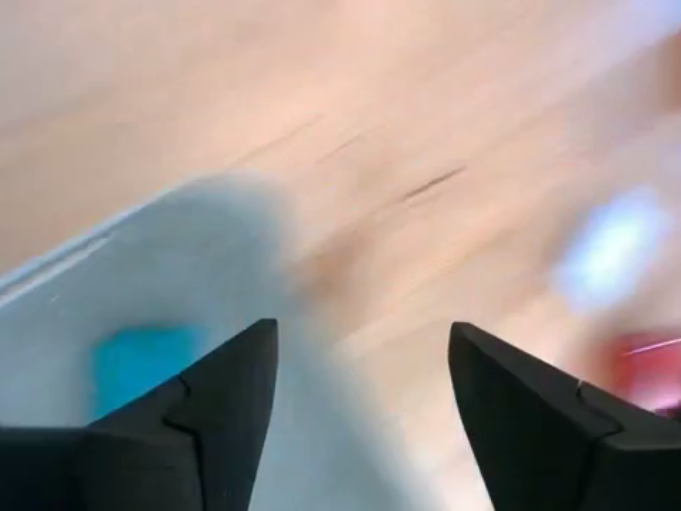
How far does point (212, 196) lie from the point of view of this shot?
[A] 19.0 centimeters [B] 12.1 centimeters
A
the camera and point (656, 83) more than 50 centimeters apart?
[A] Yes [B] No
B
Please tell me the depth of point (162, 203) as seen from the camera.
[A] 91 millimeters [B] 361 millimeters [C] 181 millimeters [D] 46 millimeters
C
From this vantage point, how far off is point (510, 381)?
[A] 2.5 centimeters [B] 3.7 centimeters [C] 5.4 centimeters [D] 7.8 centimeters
D
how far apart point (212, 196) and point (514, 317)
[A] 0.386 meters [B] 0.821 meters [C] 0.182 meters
C
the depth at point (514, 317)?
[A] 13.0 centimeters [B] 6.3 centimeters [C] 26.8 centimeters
C
